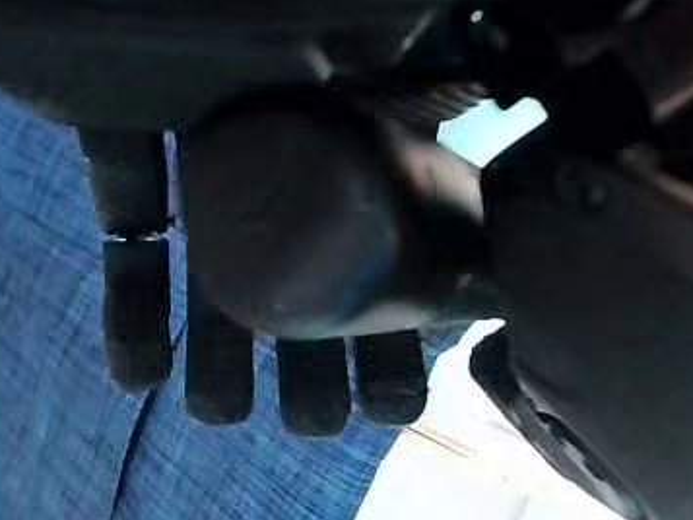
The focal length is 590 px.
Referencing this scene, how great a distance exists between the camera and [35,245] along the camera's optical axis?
1.118ft

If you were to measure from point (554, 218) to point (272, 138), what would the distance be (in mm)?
31

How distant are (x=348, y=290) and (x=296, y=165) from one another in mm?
15

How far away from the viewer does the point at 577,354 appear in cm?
6.8

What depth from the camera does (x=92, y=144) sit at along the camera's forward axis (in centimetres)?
10.7

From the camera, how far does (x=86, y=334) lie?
315mm

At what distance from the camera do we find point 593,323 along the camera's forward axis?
6.5 cm

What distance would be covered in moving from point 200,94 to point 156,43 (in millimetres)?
11

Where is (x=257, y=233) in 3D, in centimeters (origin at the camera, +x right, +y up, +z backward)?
(-1.0, 0.3, -6.7)

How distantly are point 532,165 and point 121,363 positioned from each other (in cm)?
9.6

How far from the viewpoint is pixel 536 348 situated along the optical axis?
0.072m

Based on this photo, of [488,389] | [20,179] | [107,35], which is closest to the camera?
[107,35]

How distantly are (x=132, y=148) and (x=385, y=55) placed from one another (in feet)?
0.201

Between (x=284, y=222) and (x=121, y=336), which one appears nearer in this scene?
(x=284, y=222)

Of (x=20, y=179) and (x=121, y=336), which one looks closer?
(x=121, y=336)

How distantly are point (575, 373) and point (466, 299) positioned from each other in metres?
0.016

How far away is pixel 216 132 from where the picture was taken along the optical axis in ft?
0.229

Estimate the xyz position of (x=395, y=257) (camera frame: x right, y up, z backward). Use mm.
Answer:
(5, 0, -62)

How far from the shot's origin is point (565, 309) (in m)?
0.067

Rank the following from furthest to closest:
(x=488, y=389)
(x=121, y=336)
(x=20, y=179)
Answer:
(x=20, y=179) → (x=121, y=336) → (x=488, y=389)

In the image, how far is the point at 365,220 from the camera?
62 millimetres

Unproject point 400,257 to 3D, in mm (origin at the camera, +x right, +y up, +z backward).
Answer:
(6, 0, -63)

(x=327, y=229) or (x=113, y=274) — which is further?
(x=113, y=274)
